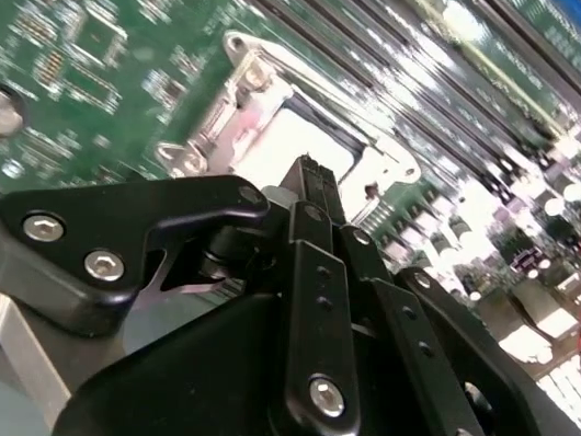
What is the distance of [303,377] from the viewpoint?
6.6cm

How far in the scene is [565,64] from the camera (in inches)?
6.64

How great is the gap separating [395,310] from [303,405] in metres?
0.039

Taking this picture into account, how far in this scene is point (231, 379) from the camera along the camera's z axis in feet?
0.223

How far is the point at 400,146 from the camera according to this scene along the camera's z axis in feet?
0.627

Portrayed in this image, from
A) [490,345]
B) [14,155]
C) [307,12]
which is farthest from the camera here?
[14,155]

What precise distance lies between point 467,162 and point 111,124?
0.514 ft

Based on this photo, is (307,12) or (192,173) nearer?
(307,12)

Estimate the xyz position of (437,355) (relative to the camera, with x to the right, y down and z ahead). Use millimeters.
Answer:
(29, 27, 87)

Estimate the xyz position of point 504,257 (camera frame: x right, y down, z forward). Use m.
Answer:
(0.107, 0.020, 0.222)

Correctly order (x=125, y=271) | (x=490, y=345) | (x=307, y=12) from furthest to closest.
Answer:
(x=307, y=12)
(x=490, y=345)
(x=125, y=271)

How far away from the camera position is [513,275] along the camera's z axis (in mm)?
235

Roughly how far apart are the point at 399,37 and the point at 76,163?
14.6 cm

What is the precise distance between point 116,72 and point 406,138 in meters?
0.124

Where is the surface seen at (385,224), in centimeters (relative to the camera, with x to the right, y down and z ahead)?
(4.6, 0.3, 21.4)

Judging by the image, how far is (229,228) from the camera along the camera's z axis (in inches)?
4.23

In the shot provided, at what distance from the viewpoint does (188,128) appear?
0.183m

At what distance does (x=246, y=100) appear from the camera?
172 millimetres

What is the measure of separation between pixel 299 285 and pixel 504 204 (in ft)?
0.460

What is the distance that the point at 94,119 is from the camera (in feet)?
0.588

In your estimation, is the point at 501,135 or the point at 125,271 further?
the point at 501,135

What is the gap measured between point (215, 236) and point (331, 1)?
104 millimetres
